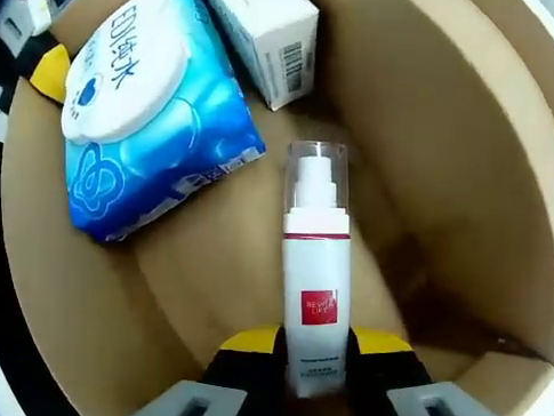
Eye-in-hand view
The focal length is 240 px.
| Euclidean the surface at (468, 118)–the white spray bottle at (316, 285) | 0.082 m |
| closer one (the surface at (295, 17), the white spray bottle at (316, 285)) | The surface at (295, 17) |
| the surface at (295, 17) to the surface at (356, 338) dist | 0.127 m |
| greater camera distance (the surface at (194, 256), the surface at (451, 289)) | The surface at (194, 256) |
| the surface at (198, 45)/the surface at (507, 226) farther from lens | The surface at (198, 45) |
